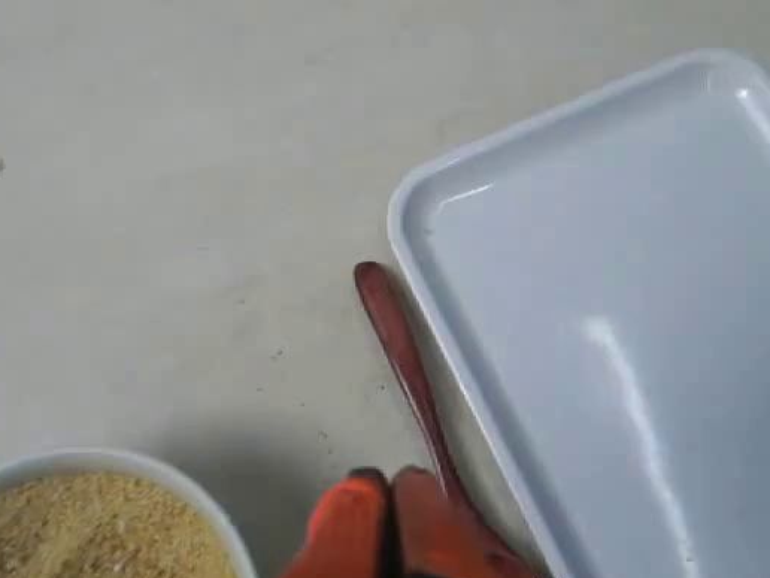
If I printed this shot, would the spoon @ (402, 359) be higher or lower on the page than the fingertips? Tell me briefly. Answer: The spoon @ (402, 359) is higher in the shot.
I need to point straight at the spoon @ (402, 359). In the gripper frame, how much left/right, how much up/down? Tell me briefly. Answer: Go 0.005 metres to the right and 0.046 metres down.
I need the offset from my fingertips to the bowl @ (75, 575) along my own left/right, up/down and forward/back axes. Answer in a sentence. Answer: For the jaws to reach the bowl @ (75, 575), they need to travel 0.105 metres to the left, 0.092 metres down and 0.101 metres forward.
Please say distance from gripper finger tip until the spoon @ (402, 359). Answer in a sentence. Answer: The straight-line distance between the gripper tips and the spoon @ (402, 359) is 0.181 metres.
